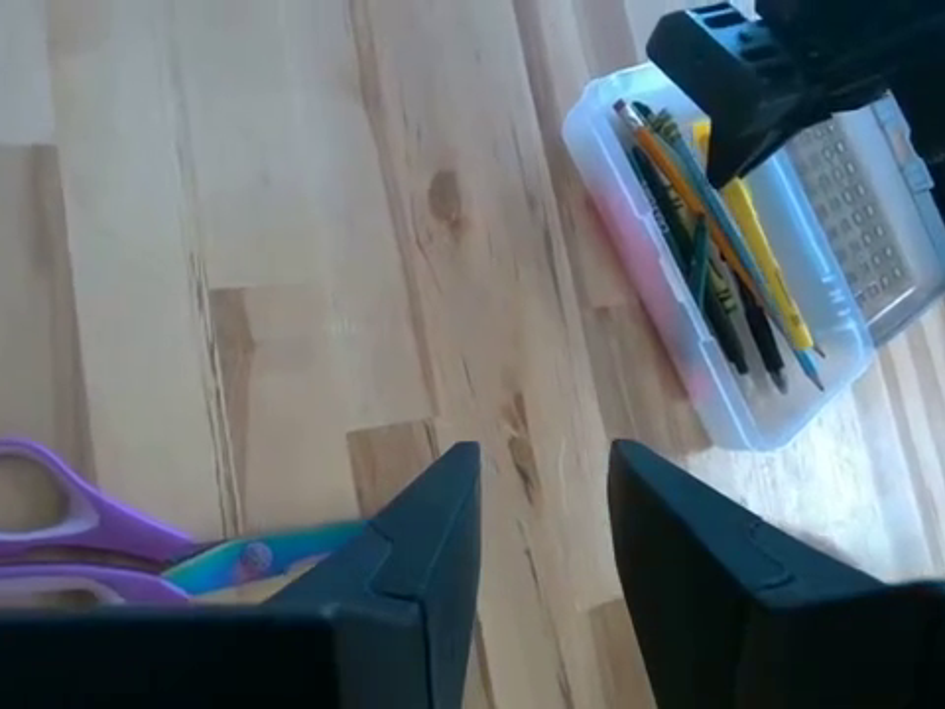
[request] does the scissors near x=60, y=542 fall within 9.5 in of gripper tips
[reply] yep
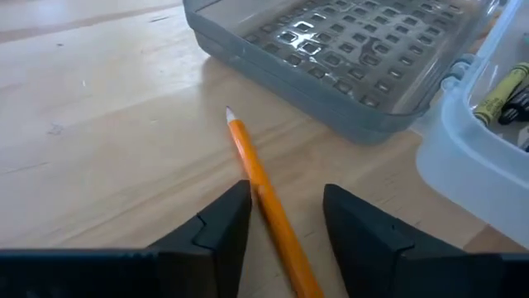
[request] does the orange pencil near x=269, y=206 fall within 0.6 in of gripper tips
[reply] nope
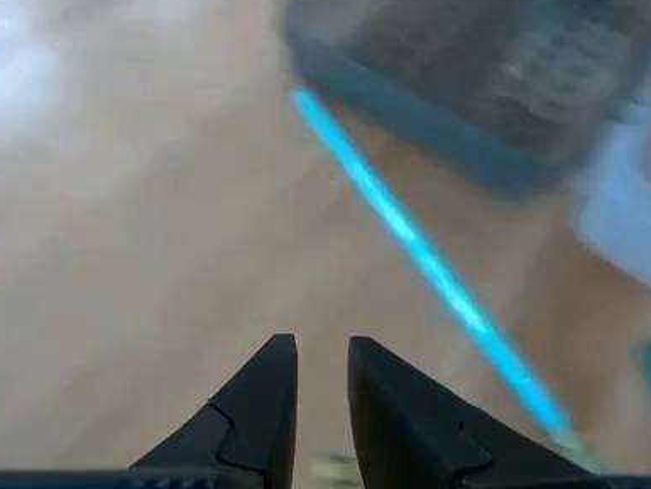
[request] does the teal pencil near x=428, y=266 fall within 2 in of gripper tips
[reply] nope
